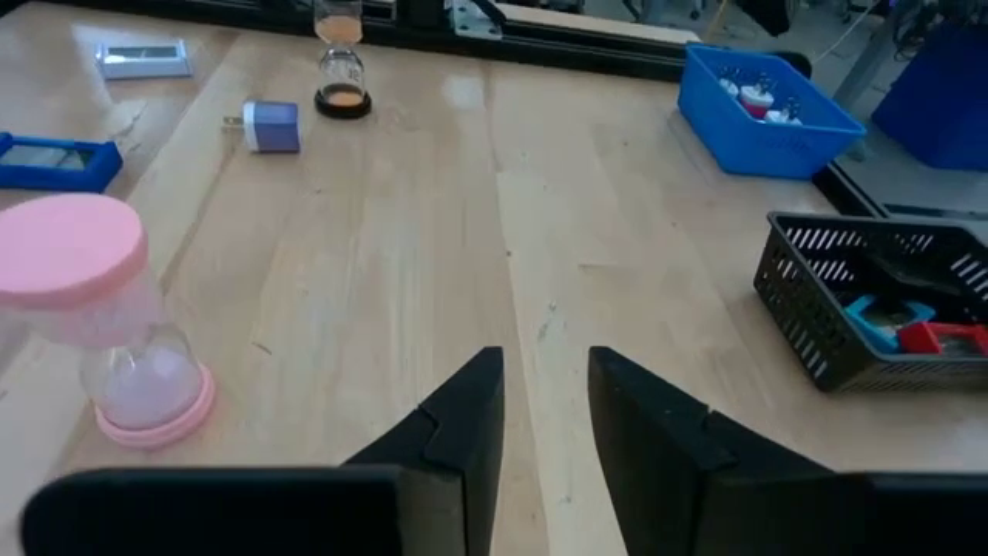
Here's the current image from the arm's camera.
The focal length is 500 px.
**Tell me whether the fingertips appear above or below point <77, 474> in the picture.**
The fingertips appear above point <77, 474> in the picture.

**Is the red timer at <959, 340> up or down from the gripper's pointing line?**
For pointing at the red timer at <959, 340>, the required vertical shift in the gripper's own frame is down.

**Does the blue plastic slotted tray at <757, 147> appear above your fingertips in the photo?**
Yes.

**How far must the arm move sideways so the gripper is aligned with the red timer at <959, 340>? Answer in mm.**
Something like 271 millimeters right.

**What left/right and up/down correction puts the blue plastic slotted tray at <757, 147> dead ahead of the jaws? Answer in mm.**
Move 209 millimeters right and 12 millimeters up to align with the blue plastic slotted tray at <757, 147>.

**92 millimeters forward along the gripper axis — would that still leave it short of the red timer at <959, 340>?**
Yes

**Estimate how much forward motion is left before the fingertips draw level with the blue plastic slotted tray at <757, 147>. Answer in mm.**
The blue plastic slotted tray at <757, 147>: 339 millimeters.

